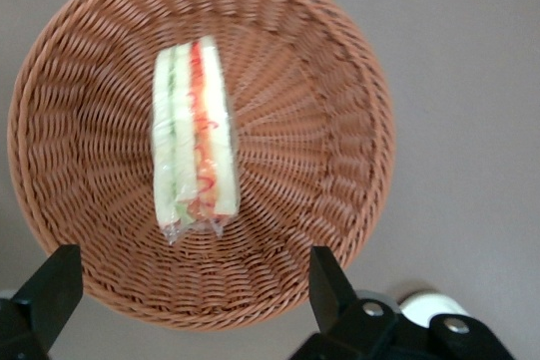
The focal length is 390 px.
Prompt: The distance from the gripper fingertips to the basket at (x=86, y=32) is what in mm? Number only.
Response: 205

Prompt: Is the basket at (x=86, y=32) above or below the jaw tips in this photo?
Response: above

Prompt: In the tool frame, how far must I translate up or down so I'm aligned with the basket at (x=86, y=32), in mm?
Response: up: 102

